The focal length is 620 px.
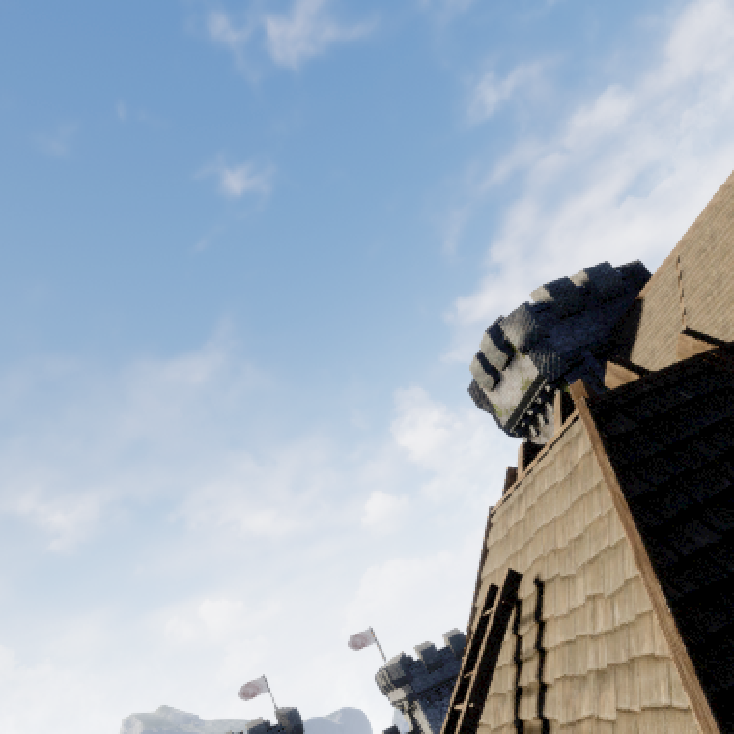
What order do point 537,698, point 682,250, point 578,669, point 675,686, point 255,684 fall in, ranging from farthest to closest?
point 255,684 > point 682,250 > point 537,698 > point 578,669 > point 675,686

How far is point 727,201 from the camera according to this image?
23.2 meters

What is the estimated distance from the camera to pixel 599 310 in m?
31.1

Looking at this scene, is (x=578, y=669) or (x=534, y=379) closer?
(x=578, y=669)

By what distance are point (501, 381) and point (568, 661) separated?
94.8 ft

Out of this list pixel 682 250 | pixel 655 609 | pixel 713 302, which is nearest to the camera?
pixel 655 609

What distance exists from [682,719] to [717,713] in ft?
0.91

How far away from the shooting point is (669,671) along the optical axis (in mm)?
3620

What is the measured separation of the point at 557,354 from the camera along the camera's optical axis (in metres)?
29.3

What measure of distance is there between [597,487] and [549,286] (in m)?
26.9

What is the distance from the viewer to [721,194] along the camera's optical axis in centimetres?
2354

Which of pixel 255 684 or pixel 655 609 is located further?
pixel 255 684

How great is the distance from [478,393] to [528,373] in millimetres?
5088

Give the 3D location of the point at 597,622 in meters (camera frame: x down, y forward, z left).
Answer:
(1.93, 4.63, -1.68)

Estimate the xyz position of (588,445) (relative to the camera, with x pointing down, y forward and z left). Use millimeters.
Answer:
(714, 5501, -1834)

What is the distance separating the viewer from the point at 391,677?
49.0 metres

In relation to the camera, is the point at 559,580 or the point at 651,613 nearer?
the point at 651,613

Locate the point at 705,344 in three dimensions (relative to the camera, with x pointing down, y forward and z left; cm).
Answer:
(-14, 670, -328)

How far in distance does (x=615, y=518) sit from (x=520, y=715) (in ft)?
7.89

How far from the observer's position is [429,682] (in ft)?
155

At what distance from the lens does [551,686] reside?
5249mm

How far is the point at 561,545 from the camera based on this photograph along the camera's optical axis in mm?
5641

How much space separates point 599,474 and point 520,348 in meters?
25.5
